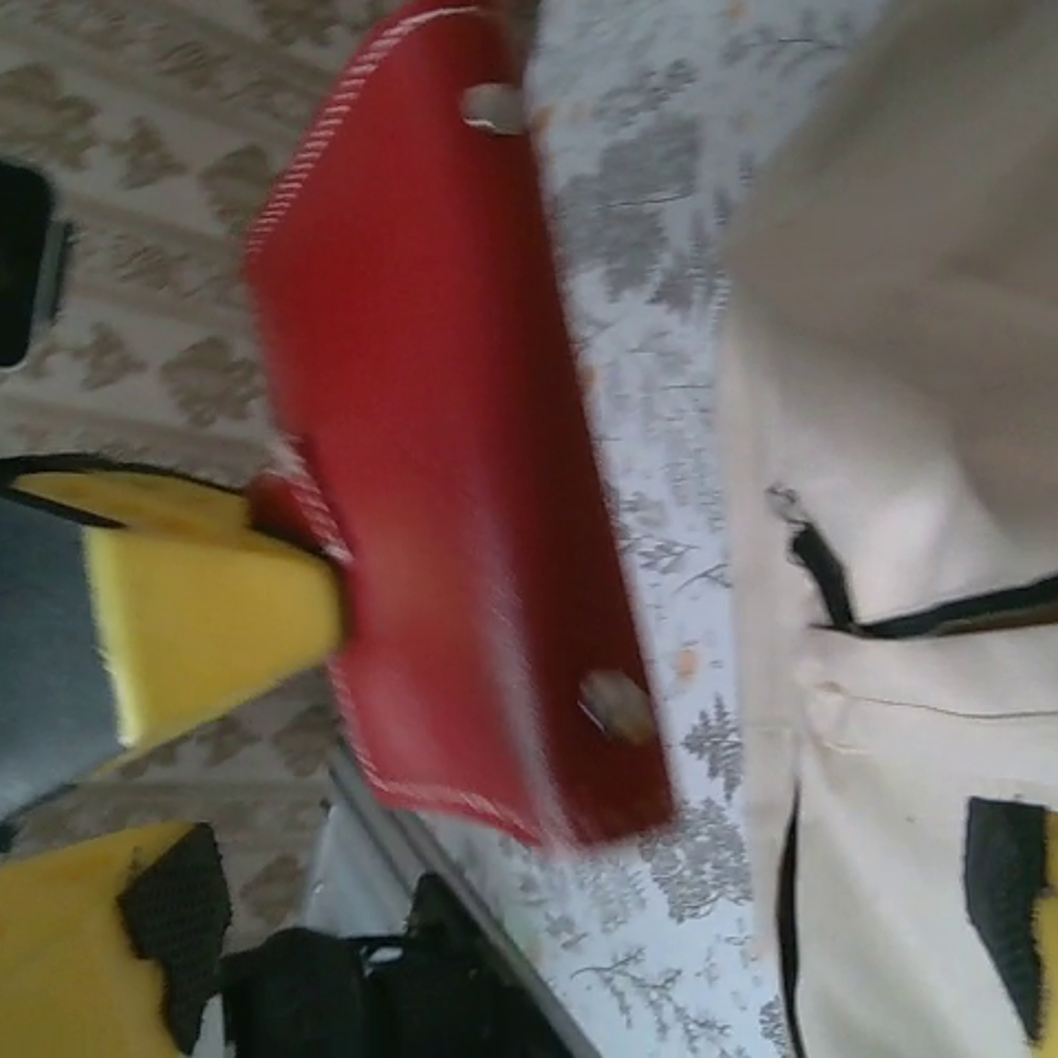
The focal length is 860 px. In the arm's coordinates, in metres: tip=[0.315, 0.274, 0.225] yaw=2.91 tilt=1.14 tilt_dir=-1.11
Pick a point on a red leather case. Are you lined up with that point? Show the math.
Red leather case: at (439, 472)
Where the gripper would land, going straight down: (601, 856)
Offset right in the picture ≈ -0.011 m
Offset up in the picture ≈ 0.046 m
Picture right, in the arm's axes = (cos(yaw), sin(yaw)) = (cos(2.91), sin(2.91)) = (-0.973, 0.230)
Picture up, in the arm's axes = (-sin(yaw), cos(yaw)) = (-0.230, -0.973)
Move = offset right * picture right + offset up * picture up = -0.011 * (-0.973, 0.230) + 0.046 * (-0.230, -0.973) = (0.000, -0.047) m
Goal = tip + move = (0.315, 0.274) + (0.000, -0.047) = (0.315, 0.227) m
Length of the move = sqrt(0.000^2 + (-0.047)^2) = 0.047 m
Lined up (within 0.02 m)? 0.047 >= 0.02, so no
